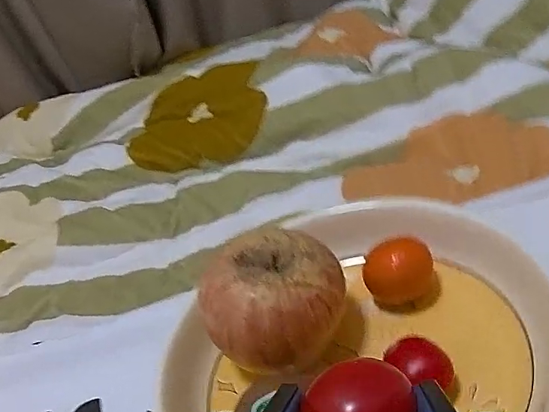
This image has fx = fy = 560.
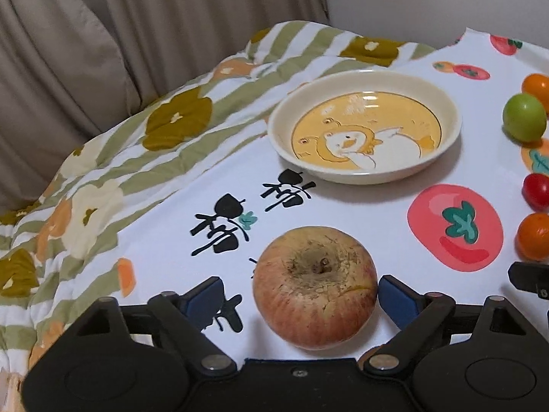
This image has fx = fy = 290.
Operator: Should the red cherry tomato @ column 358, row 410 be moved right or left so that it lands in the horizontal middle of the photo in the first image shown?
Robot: left
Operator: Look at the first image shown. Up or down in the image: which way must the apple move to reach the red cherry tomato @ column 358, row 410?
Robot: down
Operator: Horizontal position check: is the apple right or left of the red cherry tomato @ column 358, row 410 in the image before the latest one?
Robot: left
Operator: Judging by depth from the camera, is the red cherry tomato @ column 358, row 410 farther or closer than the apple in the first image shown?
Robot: closer
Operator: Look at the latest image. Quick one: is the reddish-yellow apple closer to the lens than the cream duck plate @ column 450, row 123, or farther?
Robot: closer
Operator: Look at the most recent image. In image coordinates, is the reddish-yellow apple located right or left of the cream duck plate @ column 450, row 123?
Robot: left
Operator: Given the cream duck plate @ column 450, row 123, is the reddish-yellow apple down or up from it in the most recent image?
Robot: down
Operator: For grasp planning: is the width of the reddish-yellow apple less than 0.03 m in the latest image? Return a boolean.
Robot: False
